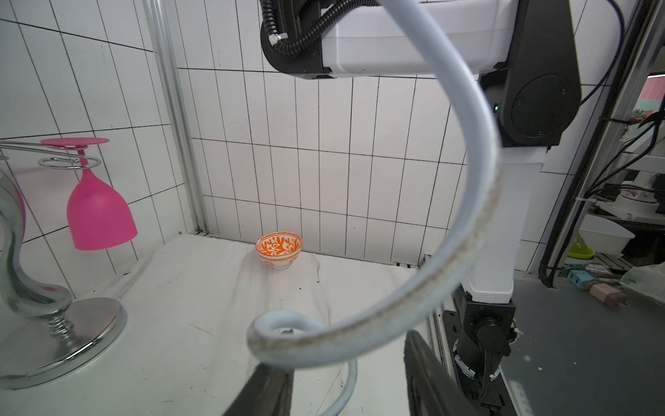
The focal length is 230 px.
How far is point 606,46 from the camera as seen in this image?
43.5 centimetres

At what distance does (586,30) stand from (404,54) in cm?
47.7

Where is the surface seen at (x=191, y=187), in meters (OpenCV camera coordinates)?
(-0.468, -0.062, 0.713)

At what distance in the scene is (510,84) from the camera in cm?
20.5

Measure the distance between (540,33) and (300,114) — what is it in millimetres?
496

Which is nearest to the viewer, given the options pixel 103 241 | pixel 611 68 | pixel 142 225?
pixel 103 241

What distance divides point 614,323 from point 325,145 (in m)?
0.709

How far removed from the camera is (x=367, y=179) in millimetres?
621

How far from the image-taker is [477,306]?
0.993ft

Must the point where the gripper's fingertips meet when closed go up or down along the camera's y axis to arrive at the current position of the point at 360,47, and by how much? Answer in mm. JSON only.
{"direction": "up", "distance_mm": 198}

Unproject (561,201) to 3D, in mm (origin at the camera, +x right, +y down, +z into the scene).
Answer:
(505, -17, 544)

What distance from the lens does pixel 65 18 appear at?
42.4 cm

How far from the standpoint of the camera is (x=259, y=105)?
1.994 feet

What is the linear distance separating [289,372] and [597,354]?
0.589m

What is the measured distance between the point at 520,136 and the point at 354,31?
0.598 ft

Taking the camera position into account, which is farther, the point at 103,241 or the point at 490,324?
the point at 103,241

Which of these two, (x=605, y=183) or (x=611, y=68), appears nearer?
(x=611, y=68)

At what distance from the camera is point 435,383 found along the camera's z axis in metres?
0.067

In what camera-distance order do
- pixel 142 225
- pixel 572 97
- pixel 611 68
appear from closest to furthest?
pixel 572 97 < pixel 611 68 < pixel 142 225

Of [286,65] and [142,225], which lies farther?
[142,225]

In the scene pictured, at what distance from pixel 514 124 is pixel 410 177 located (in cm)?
38.1

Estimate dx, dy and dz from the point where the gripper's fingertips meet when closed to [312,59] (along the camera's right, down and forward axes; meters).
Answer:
(-0.032, -0.192, 0.141)

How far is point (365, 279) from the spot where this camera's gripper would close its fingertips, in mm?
475

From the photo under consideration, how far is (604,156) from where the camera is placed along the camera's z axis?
0.465 meters

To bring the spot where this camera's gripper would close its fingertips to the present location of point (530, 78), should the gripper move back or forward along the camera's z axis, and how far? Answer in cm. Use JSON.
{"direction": "forward", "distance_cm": 10.7}

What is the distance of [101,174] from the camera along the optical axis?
496 millimetres

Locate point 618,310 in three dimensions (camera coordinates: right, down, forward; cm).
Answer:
(58.5, 20.1, 49.5)
